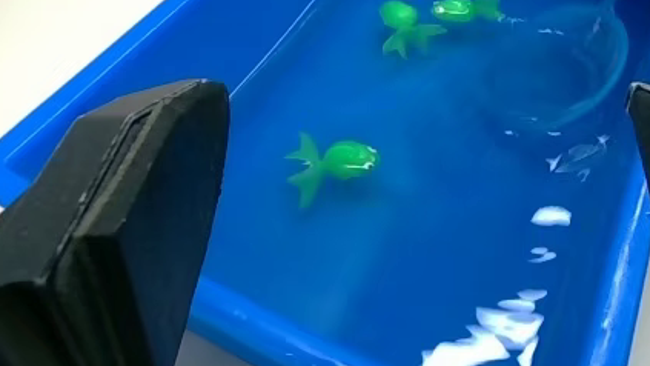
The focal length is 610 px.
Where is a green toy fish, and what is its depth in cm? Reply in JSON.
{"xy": [460, 9], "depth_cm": 32.1}
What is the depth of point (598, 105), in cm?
27.6
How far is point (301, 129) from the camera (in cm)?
27.0
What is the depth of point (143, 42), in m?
0.219
